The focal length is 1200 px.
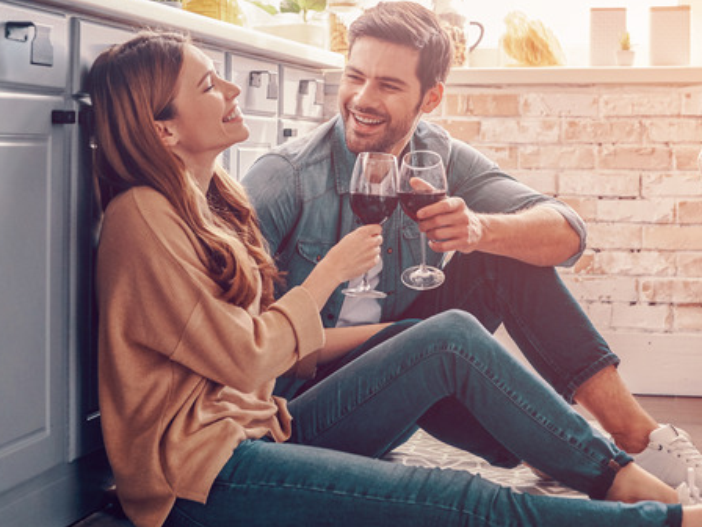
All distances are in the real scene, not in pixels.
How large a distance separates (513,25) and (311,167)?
1.38m

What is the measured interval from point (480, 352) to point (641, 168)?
1.58 meters

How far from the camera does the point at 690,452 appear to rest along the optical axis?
2.02 meters

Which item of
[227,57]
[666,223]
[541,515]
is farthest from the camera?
[666,223]

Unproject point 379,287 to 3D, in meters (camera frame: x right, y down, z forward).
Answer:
(0.05, 0.04, 2.22)

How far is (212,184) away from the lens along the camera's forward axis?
192 centimetres

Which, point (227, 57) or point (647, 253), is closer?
point (227, 57)

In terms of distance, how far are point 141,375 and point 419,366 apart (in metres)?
0.41

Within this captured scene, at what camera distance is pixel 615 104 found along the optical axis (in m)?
3.21

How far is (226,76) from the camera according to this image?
2.43m

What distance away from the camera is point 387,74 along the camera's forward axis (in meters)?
2.13

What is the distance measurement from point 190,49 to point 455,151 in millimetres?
691

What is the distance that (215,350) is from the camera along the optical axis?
165cm

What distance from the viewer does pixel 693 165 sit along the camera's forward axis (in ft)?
10.4

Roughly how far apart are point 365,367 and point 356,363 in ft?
0.09

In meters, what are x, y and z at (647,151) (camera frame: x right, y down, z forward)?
(0.80, -0.30, 3.20)

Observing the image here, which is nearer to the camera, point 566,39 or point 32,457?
point 32,457

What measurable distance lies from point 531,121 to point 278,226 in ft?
4.41

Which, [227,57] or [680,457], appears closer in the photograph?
[680,457]

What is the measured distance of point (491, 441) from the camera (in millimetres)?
2102

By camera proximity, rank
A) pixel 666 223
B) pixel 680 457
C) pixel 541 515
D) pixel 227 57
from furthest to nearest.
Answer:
pixel 666 223, pixel 227 57, pixel 680 457, pixel 541 515

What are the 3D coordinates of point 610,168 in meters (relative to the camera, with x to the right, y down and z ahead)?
(0.70, -0.26, 3.23)

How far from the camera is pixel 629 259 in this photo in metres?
3.23
